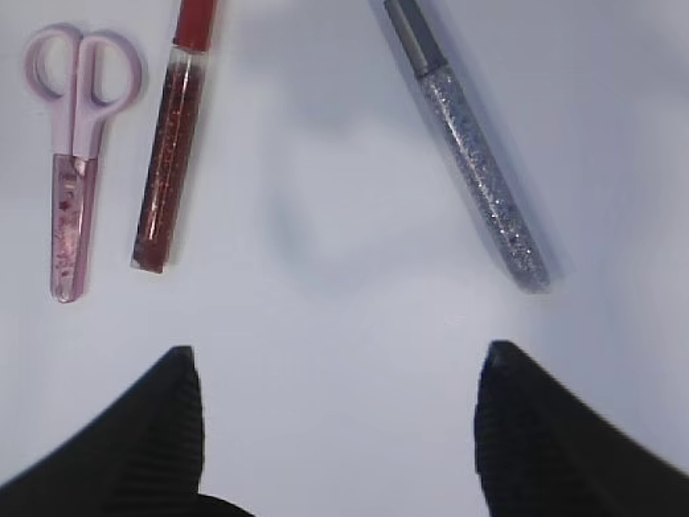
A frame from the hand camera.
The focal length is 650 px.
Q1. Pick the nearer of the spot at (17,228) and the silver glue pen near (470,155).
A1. silver glue pen near (470,155)

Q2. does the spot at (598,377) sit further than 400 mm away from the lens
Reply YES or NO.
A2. NO

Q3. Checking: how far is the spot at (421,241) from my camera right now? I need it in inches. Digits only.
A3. 10.7

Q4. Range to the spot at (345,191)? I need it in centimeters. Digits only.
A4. 27.4

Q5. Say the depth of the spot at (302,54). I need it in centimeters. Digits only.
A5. 26.4

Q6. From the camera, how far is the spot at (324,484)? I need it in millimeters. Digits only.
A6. 306

